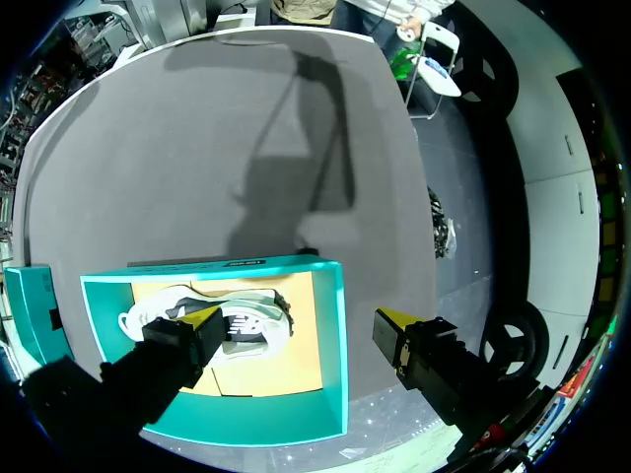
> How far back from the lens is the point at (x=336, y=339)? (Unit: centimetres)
23.4
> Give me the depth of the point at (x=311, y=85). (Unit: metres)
0.370
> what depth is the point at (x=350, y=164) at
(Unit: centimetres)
37.7
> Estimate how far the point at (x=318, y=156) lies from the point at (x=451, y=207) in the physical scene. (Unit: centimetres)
146.5
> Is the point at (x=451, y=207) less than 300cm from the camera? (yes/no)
Yes.
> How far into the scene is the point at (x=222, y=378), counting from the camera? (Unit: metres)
0.311
